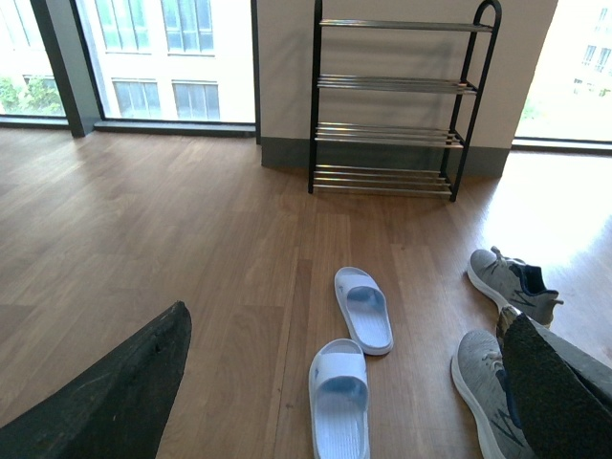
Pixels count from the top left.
In terms of distance to the camera, which is greater: the spot at pixel (272, 136) or the spot at pixel (165, 239)?

The spot at pixel (272, 136).

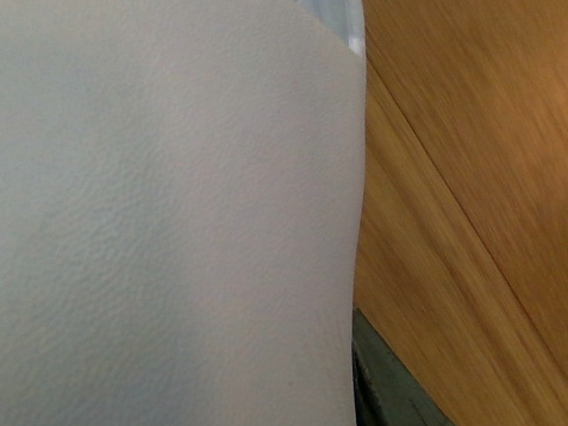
In terms of distance to the camera, which is greater: the spot at pixel (473, 177) or the spot at pixel (76, 177)?

The spot at pixel (473, 177).

